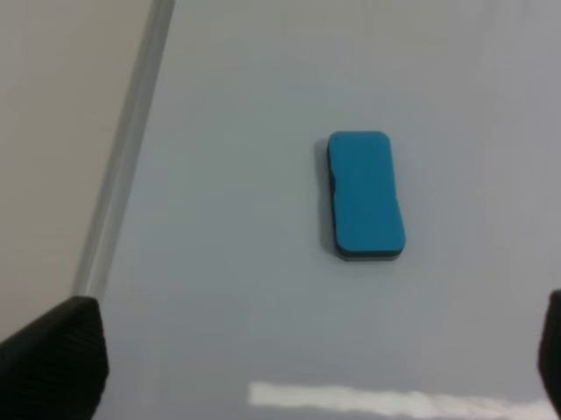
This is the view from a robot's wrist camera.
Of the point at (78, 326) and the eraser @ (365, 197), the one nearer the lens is the point at (78, 326).
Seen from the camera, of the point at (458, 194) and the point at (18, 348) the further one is the point at (458, 194).
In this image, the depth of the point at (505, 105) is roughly 441 mm.
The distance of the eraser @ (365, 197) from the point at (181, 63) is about 207 mm.
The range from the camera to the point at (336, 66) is 453 mm.
